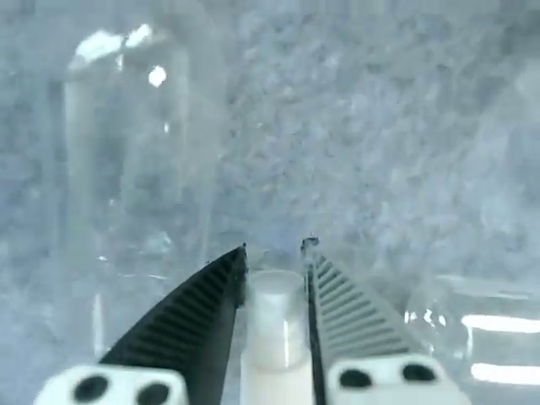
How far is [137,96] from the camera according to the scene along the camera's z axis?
113mm

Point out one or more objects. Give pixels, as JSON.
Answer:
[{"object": "clear bottle", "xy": [126, 186]}]

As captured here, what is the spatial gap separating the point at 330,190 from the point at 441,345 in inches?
3.20

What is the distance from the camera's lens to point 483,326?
14.5 cm

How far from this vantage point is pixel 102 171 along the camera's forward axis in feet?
0.41

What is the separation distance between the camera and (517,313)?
14.2 cm

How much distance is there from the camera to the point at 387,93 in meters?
0.11

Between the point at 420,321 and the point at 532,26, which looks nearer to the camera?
the point at 532,26

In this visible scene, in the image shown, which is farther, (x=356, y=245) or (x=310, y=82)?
(x=356, y=245)

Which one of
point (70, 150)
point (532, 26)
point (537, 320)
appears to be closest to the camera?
point (532, 26)

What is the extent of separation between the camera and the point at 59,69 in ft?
0.36

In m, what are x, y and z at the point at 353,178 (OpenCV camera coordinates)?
(0.027, -0.008, 0.122)

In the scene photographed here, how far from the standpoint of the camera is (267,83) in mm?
111

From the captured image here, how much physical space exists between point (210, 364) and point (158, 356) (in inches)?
0.52

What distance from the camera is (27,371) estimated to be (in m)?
0.17

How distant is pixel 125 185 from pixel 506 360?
0.16 m

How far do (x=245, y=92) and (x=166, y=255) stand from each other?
65mm

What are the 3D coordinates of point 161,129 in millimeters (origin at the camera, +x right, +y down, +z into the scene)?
(-33, -22, 118)
